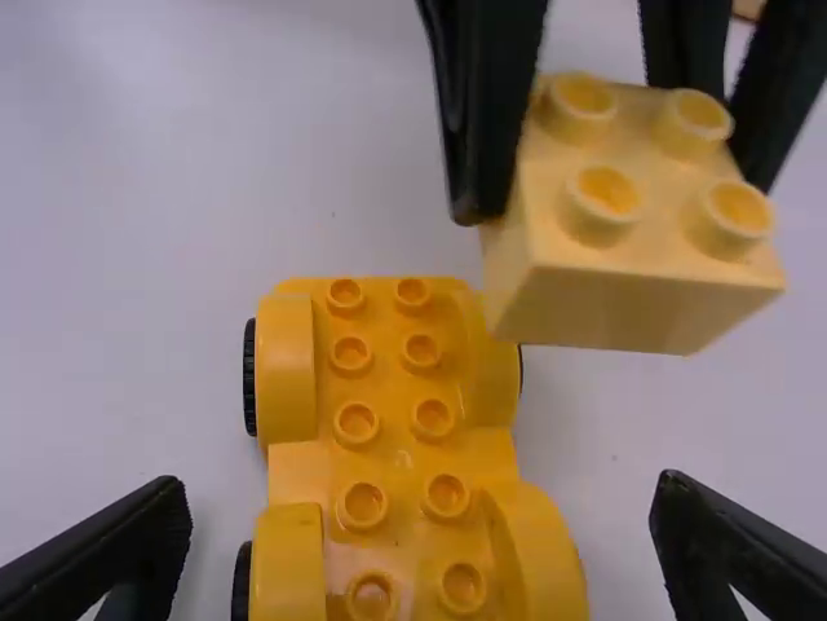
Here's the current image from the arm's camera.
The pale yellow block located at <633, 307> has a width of 3.1 cm.
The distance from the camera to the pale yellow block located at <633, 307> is 6.3 cm.
